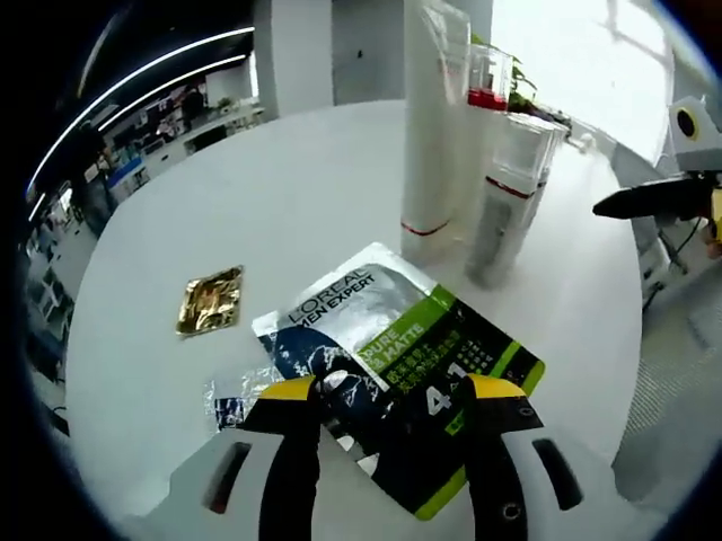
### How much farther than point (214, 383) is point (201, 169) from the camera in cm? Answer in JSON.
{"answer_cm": 29.6}

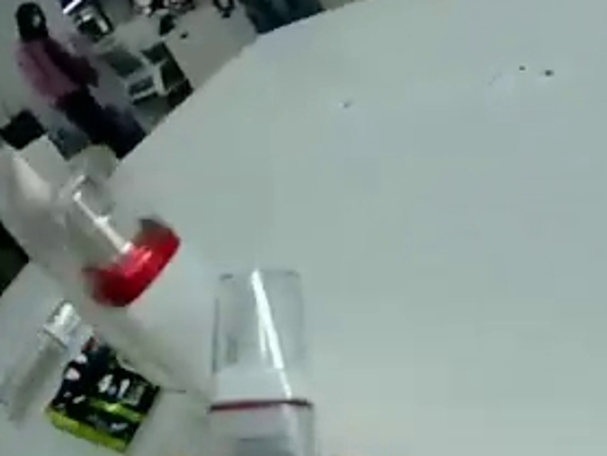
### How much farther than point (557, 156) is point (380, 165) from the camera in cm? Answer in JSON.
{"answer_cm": 9.2}

